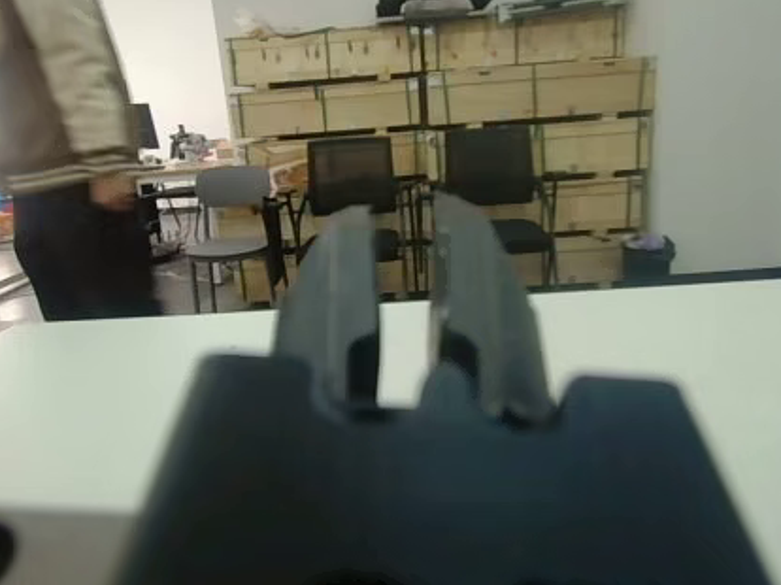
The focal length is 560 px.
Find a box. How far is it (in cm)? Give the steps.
Position in the image: (572, 89)
Endpoints: (535, 90), (639, 85)
Apparent span = sqrt((639 - 535)^2 + (90 - 85)^2) = 104 px
Actual span ≈ 47.9 cm
Depth = focal length * actual span / apparent span = 560 * 47.9 / 104 = 257.9 cm
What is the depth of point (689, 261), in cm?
274.4
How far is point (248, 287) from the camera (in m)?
2.98
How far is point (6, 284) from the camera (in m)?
3.68
